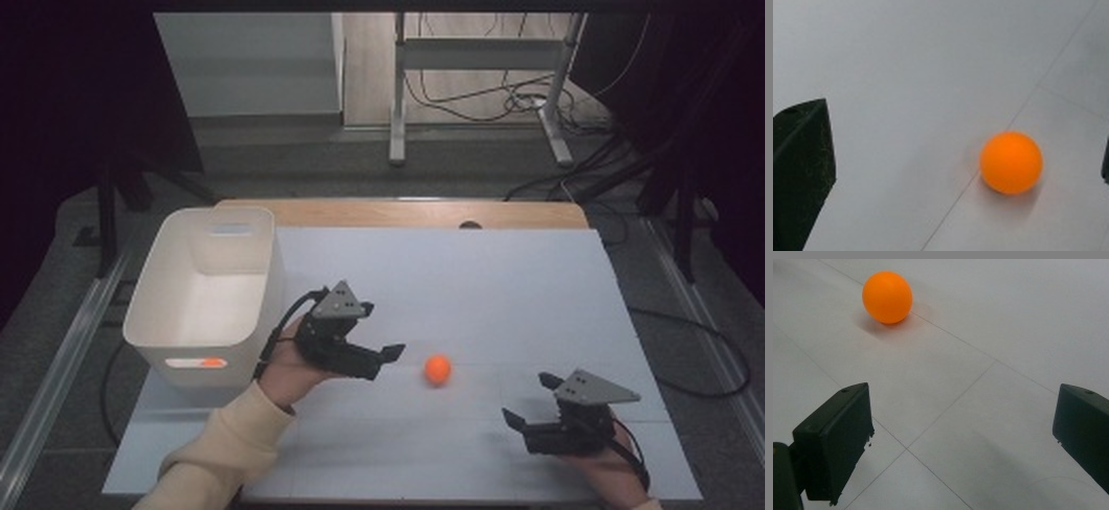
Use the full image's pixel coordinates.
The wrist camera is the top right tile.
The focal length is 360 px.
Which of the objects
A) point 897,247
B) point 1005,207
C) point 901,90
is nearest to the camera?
point 897,247

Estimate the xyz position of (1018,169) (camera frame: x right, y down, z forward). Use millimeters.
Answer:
(47, 26, 213)

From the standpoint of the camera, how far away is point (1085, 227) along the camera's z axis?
0.743 feet

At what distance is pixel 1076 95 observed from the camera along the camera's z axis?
11.92 inches

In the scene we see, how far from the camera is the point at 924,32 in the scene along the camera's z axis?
1.125ft

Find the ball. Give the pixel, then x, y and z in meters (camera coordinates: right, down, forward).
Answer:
(1012, 162), at (0.043, 0.022, 0.213)

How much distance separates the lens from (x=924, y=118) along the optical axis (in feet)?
0.908

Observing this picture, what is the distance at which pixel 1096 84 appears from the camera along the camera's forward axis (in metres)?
0.312

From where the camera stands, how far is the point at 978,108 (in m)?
0.286

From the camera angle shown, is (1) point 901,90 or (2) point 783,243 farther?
(1) point 901,90

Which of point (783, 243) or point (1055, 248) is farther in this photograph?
point (1055, 248)

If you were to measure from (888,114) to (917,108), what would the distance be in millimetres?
24

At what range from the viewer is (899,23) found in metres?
0.349

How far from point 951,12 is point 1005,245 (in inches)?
9.50

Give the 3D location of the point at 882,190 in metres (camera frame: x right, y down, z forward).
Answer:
(-0.038, 0.043, 0.235)

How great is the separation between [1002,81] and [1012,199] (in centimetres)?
11.2

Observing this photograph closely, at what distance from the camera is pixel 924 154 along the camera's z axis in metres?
0.255

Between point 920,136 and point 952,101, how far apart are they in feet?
0.142
